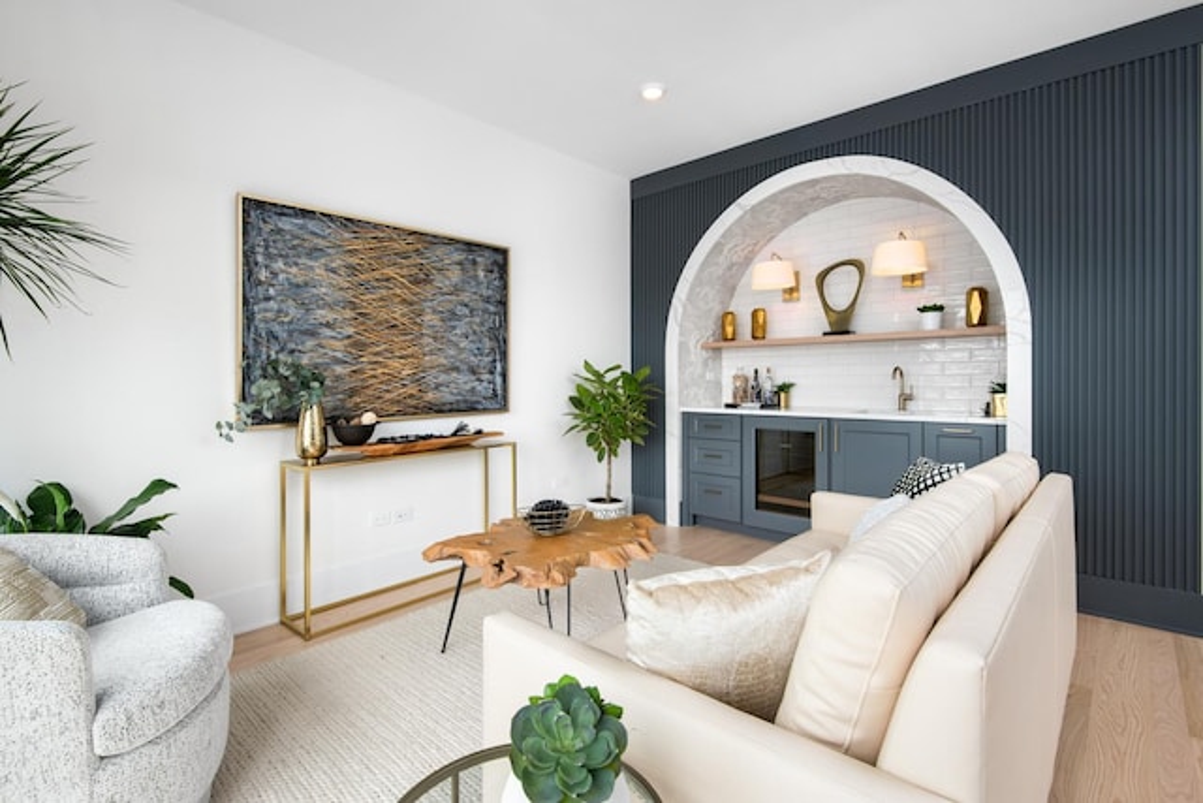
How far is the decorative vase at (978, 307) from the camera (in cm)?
365.0
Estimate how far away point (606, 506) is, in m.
4.531
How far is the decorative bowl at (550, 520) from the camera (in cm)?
249.4
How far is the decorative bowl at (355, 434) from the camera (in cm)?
304.1
